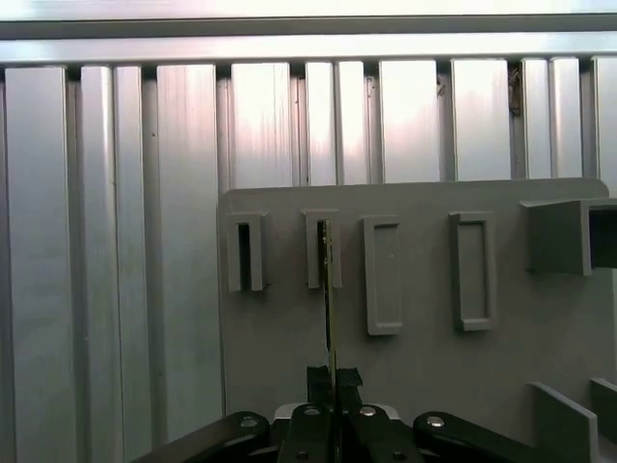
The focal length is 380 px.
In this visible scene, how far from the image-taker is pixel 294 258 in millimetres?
195

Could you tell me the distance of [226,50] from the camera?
203 mm

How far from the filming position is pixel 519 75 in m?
0.211

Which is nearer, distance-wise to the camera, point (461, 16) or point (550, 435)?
point (550, 435)

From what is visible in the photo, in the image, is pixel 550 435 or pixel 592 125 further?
pixel 592 125

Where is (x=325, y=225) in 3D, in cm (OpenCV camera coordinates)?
(0.8, -0.5, 16.9)

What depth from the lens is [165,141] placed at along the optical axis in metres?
0.203

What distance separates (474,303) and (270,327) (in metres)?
0.103

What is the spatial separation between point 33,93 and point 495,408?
0.295m

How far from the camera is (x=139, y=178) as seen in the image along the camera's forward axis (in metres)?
0.203

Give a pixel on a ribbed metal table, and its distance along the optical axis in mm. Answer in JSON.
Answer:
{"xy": [117, 241], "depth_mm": 202}

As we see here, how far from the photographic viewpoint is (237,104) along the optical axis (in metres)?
0.204

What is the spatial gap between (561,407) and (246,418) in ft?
0.504

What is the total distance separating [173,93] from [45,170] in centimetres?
7.9

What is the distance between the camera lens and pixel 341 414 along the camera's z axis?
12.0 centimetres

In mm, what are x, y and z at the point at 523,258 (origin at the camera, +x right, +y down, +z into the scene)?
(113, 11, 198)

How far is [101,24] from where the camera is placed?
0.200 m
